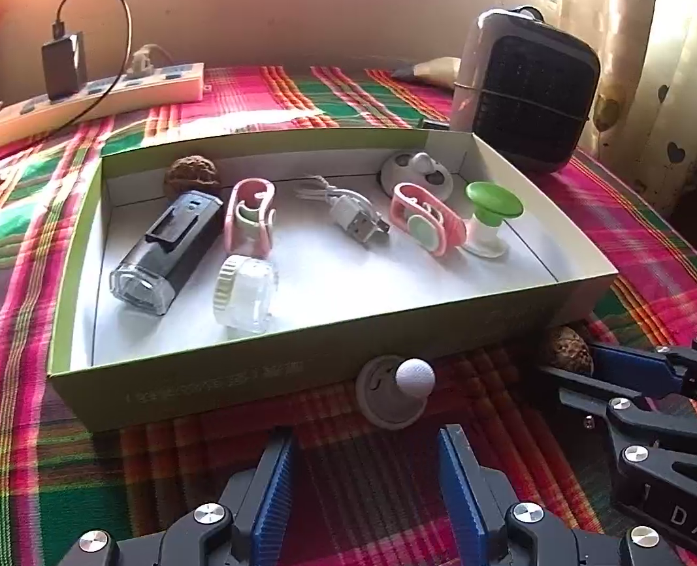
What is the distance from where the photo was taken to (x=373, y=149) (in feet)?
0.807

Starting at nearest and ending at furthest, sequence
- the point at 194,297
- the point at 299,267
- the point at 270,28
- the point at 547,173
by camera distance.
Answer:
the point at 194,297 → the point at 299,267 → the point at 547,173 → the point at 270,28

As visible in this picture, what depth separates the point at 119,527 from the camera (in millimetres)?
94

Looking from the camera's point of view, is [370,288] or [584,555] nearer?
[584,555]

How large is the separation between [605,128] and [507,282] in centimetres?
41.1

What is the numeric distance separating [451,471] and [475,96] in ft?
0.923

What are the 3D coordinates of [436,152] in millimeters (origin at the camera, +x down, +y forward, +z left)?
(-91, 263, -59)

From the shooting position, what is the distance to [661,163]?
26.78 inches

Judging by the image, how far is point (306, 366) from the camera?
13.0 cm

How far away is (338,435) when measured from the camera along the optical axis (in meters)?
0.131

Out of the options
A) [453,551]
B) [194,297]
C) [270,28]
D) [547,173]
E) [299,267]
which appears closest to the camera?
[453,551]

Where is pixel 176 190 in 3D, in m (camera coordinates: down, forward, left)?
(-0.050, 0.192, 0.089)

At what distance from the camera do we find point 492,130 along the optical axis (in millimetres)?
295

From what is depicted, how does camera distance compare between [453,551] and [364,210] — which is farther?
[364,210]

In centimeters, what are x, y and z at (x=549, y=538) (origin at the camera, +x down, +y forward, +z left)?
(4.9, 6.0, -4.0)

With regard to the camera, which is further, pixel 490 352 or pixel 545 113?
pixel 545 113

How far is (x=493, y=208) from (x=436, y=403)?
0.108 m

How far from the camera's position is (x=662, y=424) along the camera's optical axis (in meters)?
0.087

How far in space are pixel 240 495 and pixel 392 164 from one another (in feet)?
0.687

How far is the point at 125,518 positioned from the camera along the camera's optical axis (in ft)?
0.319

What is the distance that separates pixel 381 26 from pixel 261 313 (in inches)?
21.87

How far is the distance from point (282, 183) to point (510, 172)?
0.463 ft

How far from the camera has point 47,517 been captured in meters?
0.089
